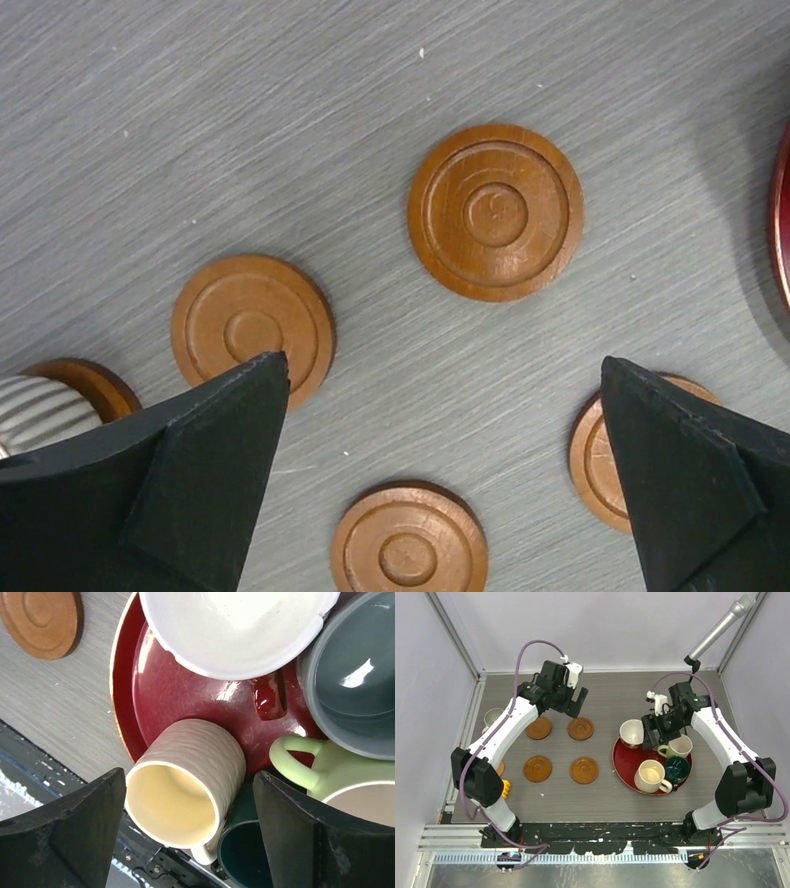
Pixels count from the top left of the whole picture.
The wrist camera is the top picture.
tool tip to the coaster at (90, 382) along axis: 106 mm.
the coasters at (495, 211) camera distance: 334 mm.
lateral correction for the coasters at (495, 211): Right by 30 mm.
